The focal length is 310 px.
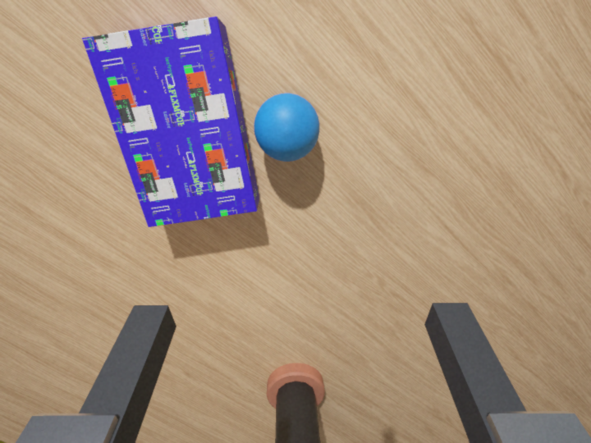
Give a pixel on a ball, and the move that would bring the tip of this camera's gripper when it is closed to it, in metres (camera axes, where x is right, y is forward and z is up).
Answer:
(286, 127), offset (-0.010, 0.161, 0.124)

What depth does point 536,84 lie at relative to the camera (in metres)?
0.34

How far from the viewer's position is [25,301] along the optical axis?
0.42 metres

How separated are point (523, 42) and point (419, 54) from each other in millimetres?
110

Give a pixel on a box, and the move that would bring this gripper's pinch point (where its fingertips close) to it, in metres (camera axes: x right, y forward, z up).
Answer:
[177,119], offset (-0.114, 0.174, 0.135)

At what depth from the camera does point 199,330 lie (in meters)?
0.45

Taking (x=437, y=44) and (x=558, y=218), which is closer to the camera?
(x=437, y=44)

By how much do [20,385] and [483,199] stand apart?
716 millimetres

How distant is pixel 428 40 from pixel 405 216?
196 millimetres

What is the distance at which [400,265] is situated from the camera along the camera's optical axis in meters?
0.43

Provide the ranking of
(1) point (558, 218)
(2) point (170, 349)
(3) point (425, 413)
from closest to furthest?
(1) point (558, 218) → (2) point (170, 349) → (3) point (425, 413)

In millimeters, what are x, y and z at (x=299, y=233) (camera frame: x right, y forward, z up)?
(5, 402, -15)

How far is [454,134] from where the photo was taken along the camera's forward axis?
1.190 feet

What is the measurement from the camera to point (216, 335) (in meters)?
0.46

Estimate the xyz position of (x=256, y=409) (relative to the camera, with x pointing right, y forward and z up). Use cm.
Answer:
(-6.4, 51.9, -31.1)

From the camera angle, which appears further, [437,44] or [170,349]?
[170,349]

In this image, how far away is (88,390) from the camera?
489mm

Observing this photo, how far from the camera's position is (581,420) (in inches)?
22.10

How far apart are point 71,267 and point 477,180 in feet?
1.72
